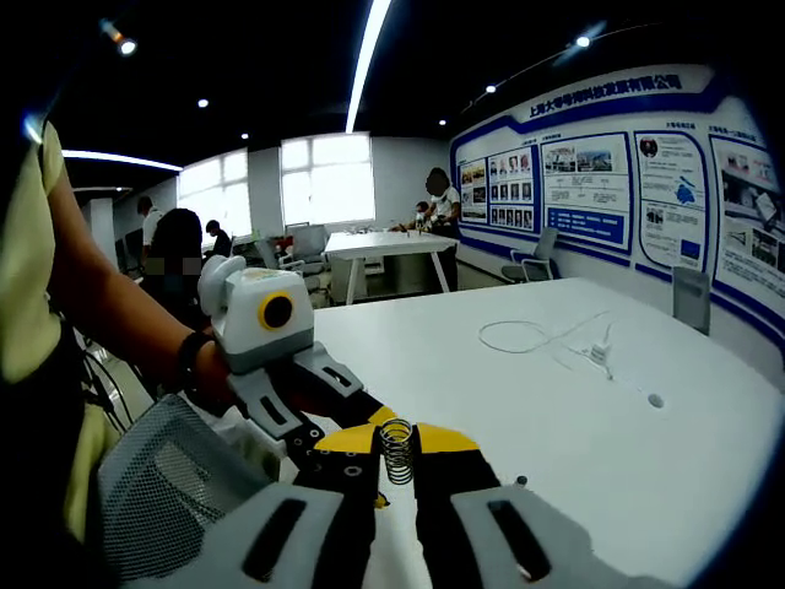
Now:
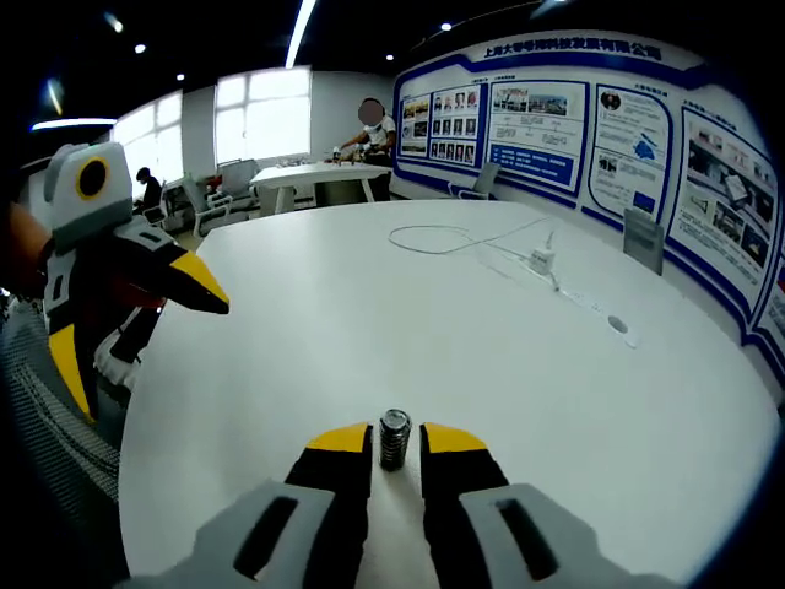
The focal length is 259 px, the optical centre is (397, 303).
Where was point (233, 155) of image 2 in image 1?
[301, 218]
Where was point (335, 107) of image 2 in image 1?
[395, 172]
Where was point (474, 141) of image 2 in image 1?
[531, 206]
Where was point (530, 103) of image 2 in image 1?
[578, 162]
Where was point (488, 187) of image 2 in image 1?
[548, 252]
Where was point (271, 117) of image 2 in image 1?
[336, 182]
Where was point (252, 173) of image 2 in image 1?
[322, 239]
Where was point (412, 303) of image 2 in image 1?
[506, 402]
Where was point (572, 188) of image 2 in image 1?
[625, 246]
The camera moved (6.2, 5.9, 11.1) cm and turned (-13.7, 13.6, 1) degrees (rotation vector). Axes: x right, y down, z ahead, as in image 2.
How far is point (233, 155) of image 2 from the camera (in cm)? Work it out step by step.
In image 1: (301, 218)
Lens distortion: too large to triangulate
Estimated depth ≈ 312.3 cm
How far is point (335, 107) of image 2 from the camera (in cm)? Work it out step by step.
In image 1: (395, 172)
Lens distortion: too large to triangulate
Estimated depth ≈ 344.0 cm
